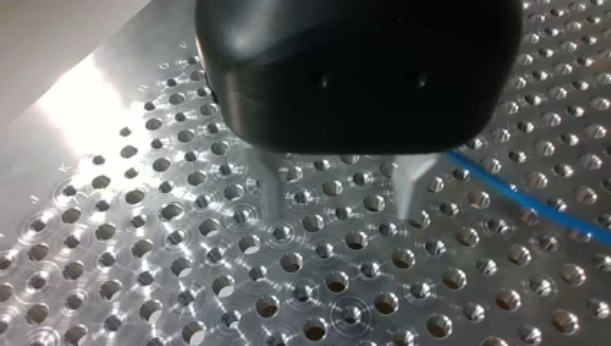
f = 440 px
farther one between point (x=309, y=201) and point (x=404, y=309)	point (x=309, y=201)
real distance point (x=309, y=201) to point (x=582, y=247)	11.2 cm
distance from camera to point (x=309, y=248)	18.1 cm
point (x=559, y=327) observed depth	15.9 cm
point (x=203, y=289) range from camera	17.4 cm
